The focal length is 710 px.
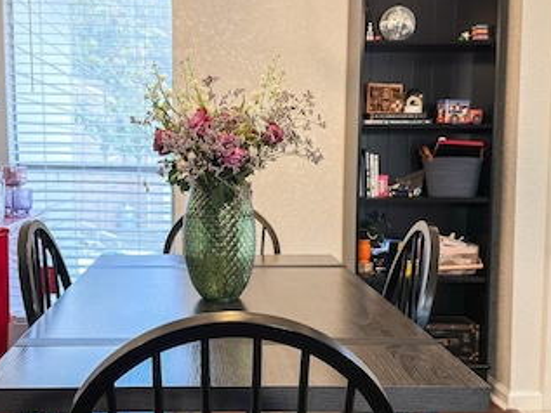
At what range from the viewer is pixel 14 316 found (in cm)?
299

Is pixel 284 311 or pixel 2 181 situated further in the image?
pixel 2 181

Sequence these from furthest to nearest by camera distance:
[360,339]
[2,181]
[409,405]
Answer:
[2,181] → [360,339] → [409,405]

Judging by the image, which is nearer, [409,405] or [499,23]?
[409,405]

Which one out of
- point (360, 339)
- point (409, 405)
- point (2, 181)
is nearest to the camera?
point (409, 405)

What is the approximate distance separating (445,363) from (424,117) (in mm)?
2146

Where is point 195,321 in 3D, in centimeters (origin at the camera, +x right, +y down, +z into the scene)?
(-11, 15, 91)

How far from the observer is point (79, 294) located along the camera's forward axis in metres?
1.87

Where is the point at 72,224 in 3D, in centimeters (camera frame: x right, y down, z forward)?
(-104, 9, 356)

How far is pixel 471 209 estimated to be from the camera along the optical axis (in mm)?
3526

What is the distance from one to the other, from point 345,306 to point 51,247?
0.88 m

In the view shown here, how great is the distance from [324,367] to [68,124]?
2.56 metres

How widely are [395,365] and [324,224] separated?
7.46 ft

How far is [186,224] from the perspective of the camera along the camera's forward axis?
1735 mm

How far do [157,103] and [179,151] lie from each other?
16 cm

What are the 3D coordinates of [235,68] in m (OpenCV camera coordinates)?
(-0.20, -0.68, 3.49)

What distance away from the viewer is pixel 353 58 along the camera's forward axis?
3.36 meters

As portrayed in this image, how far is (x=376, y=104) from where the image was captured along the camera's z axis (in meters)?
3.35

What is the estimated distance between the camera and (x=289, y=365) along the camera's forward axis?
1303mm

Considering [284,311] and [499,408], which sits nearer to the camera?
[284,311]

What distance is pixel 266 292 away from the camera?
1.95 m

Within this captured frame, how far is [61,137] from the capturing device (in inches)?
138

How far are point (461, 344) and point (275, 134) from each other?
206cm
